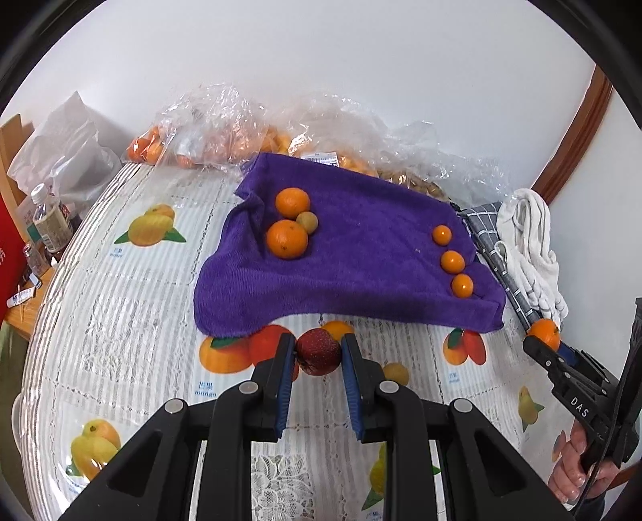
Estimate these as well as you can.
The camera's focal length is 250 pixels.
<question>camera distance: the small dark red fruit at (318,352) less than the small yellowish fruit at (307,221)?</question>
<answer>Yep.</answer>
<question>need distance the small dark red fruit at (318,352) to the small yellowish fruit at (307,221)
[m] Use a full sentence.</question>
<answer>Between the small dark red fruit at (318,352) and the small yellowish fruit at (307,221), the distance is 0.177 m.</answer>
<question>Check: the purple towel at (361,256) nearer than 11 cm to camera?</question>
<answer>Nope.</answer>
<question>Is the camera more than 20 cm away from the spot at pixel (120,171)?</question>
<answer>Yep.</answer>
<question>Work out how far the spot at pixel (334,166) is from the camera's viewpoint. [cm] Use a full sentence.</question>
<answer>Relative to the camera, the spot at pixel (334,166) sits at a depth of 32.7 cm.</answer>
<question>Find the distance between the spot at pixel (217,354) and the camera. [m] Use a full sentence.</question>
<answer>Relative to the camera, the spot at pixel (217,354) sits at a depth of 0.179 m.</answer>
